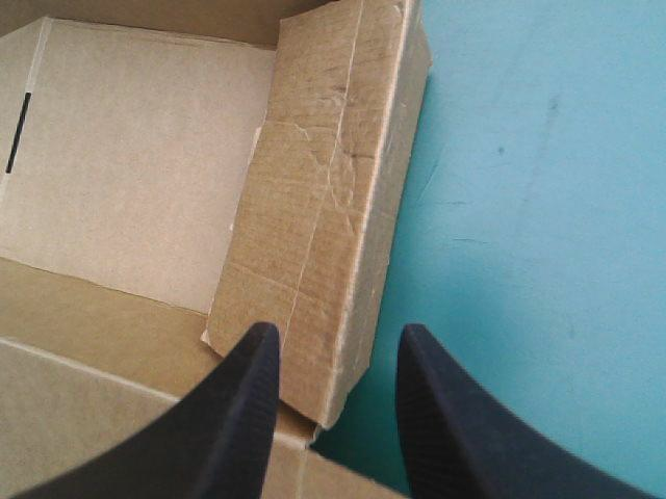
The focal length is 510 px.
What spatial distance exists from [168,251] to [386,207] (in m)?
0.159

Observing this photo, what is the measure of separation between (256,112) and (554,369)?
0.230 metres

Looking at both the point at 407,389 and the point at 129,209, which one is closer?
the point at 407,389

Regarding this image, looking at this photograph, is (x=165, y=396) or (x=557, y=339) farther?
(x=557, y=339)

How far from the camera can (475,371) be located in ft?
0.942

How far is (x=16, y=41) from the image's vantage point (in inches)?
14.68

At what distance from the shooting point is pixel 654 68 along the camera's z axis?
0.933ft

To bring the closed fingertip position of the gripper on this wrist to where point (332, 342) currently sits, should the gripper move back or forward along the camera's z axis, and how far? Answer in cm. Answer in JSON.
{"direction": "forward", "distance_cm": 8.0}

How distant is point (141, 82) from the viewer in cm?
34.9

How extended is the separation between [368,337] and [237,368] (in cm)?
18.6

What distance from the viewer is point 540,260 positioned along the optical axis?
0.937 ft

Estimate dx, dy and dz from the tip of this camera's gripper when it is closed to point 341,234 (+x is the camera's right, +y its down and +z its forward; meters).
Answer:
(0.003, -0.028, 0.091)

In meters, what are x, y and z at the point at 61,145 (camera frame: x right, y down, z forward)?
(-0.186, -0.055, 0.357)

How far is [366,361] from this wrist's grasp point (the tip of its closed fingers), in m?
0.164

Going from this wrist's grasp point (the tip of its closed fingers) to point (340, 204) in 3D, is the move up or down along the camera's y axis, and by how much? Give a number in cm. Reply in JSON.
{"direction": "up", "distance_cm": 4.1}

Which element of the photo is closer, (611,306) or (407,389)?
(407,389)

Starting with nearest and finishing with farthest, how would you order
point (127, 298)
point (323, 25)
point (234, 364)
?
point (234, 364) → point (323, 25) → point (127, 298)

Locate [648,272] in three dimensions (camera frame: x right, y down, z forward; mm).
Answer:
(166, 25, 272)

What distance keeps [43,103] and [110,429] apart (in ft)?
0.818

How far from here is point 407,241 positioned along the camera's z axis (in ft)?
0.996

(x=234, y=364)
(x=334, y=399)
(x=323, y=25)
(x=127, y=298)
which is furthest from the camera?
(x=127, y=298)

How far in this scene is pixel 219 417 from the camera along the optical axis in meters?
0.079

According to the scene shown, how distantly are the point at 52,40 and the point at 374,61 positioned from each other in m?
0.266

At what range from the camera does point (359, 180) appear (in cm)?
21.4

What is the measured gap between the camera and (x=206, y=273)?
12.78 inches

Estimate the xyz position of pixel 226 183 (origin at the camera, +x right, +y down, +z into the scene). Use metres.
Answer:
(-0.067, -0.027, 0.328)

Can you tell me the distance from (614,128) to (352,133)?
0.521ft
